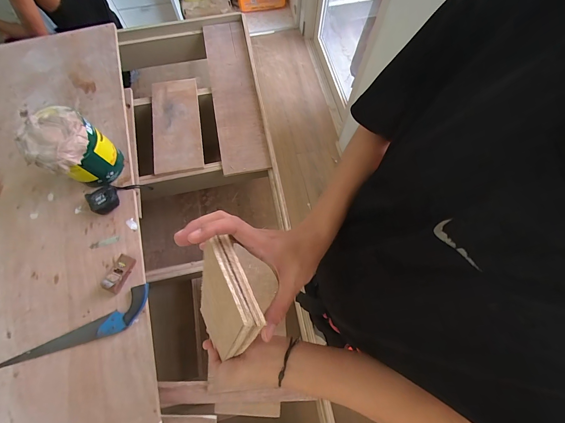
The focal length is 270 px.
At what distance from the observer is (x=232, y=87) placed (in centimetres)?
120.2

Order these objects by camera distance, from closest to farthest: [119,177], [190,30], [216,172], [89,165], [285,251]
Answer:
[285,251] < [89,165] < [119,177] < [216,172] < [190,30]

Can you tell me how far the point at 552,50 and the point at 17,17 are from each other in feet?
5.620

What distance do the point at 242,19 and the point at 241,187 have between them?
2.705ft

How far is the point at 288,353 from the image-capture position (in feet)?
1.081

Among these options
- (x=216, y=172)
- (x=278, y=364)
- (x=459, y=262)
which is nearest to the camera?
(x=459, y=262)

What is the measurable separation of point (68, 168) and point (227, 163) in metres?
0.508

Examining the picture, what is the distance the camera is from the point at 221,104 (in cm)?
114.8

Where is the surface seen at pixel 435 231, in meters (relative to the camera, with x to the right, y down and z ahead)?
(0.116, 0.015, 0.202)

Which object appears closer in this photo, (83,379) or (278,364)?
(278,364)

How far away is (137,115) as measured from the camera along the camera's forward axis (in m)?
1.152

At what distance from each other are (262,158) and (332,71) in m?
0.959

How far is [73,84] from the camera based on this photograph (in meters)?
0.978

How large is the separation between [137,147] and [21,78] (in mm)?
454

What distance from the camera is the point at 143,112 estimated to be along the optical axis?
45.98 inches

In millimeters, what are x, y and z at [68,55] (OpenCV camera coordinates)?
(-814, -595, 1015)

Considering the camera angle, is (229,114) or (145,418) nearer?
(145,418)

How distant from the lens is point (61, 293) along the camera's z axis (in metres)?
0.768

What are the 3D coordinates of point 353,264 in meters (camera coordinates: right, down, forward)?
(0.082, 0.061, 0.308)

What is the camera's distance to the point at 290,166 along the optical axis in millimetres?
1539

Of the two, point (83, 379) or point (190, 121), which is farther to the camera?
point (190, 121)

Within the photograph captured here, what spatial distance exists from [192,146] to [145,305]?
0.637 meters

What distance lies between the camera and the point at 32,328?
74.0 centimetres
